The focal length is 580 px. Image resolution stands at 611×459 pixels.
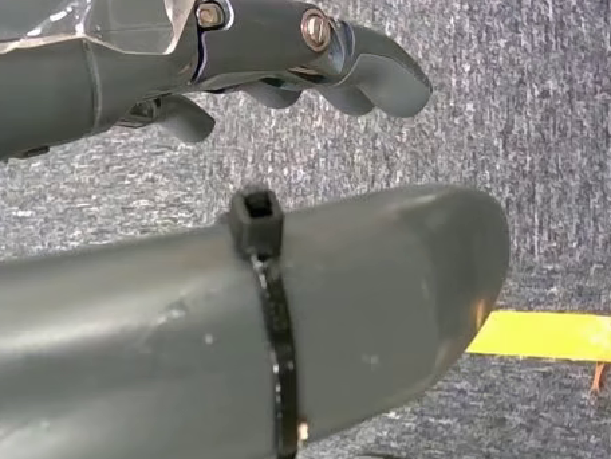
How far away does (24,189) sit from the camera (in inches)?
37.45

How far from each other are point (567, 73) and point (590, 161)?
9.6 centimetres

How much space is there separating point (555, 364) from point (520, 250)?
0.117m

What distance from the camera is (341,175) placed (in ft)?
2.297

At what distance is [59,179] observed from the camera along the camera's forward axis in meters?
0.915

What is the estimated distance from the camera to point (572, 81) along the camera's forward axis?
0.602 metres

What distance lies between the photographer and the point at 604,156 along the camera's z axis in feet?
1.898

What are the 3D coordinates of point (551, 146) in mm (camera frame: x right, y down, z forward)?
(249, -83, 602)

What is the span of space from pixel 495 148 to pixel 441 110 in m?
0.075

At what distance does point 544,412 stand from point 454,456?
101mm

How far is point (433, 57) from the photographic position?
670mm

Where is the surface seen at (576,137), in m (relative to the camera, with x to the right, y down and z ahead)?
(0.270, -0.091, 0.592)

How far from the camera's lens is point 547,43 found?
619 mm

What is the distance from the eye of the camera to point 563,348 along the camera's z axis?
569 millimetres

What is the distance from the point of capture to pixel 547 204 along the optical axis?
59.6 centimetres

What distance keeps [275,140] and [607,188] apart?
0.382 metres

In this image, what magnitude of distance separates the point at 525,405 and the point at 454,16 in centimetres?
42.6

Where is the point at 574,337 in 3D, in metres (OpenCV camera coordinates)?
(0.259, 0.105, 0.567)

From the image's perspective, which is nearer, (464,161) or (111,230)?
(464,161)
